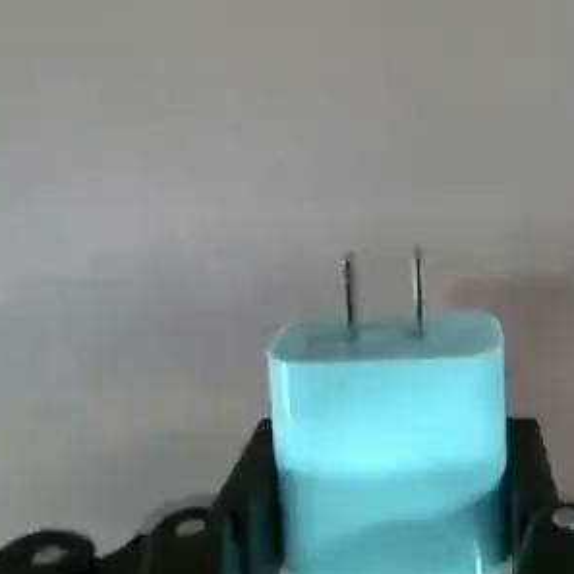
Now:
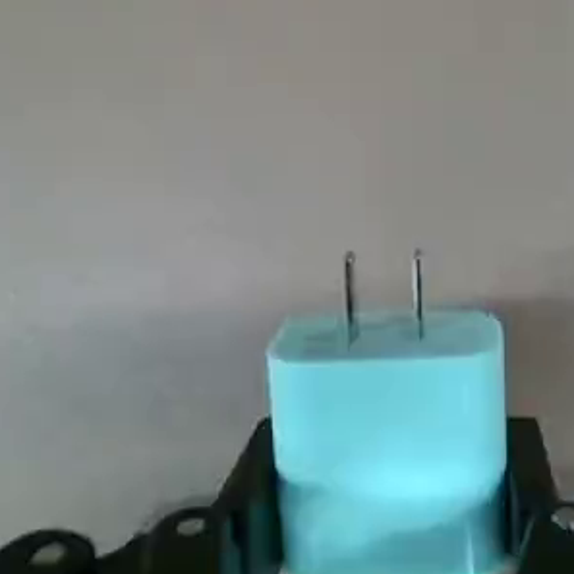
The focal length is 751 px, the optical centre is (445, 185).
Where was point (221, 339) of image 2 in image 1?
[321, 109]
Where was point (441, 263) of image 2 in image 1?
[529, 14]
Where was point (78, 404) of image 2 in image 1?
[188, 186]
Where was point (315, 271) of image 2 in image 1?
[408, 35]
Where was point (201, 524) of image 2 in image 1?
on the gripper
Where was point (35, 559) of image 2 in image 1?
on the gripper
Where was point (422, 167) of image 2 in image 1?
out of view
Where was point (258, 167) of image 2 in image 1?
out of view
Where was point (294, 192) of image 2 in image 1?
out of view
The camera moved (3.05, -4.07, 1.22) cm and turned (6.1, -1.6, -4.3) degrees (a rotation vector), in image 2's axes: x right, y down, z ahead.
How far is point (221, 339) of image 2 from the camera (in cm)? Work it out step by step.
Same point in image 1: (321, 109)
Lens distortion: small
Without the rotation = (321, 109) rotated by (-6.1, 1.6, 4.3) degrees = (346, 181)
Shift in y = 181 - 339 = -158 px
Pixels from centre = 181 - 185 = -4 px
Depth = (focal length × move down - pixels from centre × move ahead) / shift = (751 × (-4.07) - (-4) × 1.22) / (-158) = (-3056.57 - (-4.88)) / (-158) = -3051.69 / (-158) = 19.3 cm
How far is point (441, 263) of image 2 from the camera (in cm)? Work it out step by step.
Same point in image 1: (529, 14)
Lens distortion: small
Without the rotation = (529, 14) rotated by (-6.1, 1.6, 4.3) degrees = (558, 103)
Shift in y = 103 - 263 = -160 px
Pixels from centre = 103 - 185 = -82 px
Depth = (focal length × move down - pixels from centre × move ahead) / shift = (751 × (-4.07) - (-82) × 1.22) / (-160) = (-3056.57 - (-100.04)) / (-160) = -2956.53 / (-160) = 18.5 cm
